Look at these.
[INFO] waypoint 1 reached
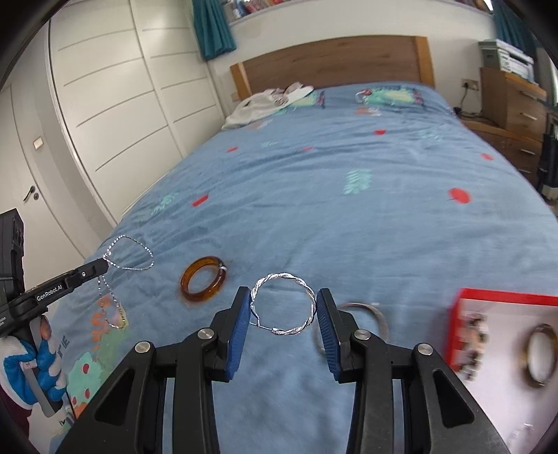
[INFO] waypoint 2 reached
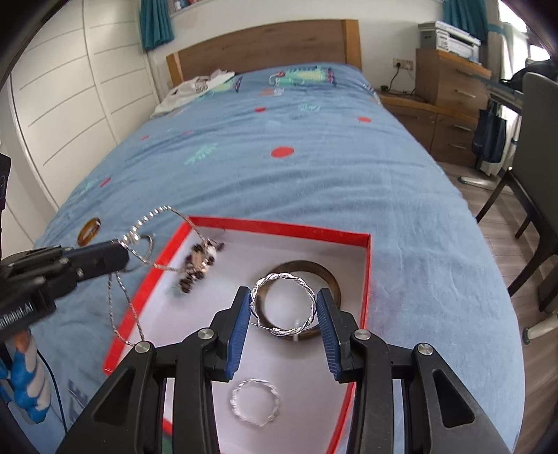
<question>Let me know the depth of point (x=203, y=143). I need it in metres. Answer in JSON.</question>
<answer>{"estimate_m": 0.493}</answer>
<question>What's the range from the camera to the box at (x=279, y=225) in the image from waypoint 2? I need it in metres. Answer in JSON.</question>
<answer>{"estimate_m": 0.204}</answer>
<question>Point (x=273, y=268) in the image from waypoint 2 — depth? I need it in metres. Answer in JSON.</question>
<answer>{"estimate_m": 0.214}</answer>
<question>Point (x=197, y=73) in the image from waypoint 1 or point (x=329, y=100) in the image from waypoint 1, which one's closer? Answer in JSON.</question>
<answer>{"estimate": "point (x=329, y=100) in the image from waypoint 1"}</answer>
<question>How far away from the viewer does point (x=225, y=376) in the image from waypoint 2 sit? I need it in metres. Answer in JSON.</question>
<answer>{"estimate_m": 0.063}</answer>
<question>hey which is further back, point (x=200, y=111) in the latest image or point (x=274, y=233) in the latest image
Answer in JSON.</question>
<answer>{"estimate": "point (x=200, y=111) in the latest image"}</answer>
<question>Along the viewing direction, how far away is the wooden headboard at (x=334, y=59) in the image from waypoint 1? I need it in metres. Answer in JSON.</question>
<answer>{"estimate_m": 1.105}</answer>
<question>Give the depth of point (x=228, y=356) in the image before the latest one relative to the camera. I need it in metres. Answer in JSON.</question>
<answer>{"estimate_m": 0.071}</answer>
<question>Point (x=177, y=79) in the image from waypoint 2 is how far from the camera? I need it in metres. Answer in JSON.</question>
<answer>{"estimate_m": 1.323}</answer>
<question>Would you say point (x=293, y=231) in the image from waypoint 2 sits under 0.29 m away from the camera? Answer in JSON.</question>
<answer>{"estimate": true}</answer>
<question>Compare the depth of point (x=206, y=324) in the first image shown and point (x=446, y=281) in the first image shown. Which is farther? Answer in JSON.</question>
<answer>{"estimate": "point (x=206, y=324) in the first image shown"}</answer>
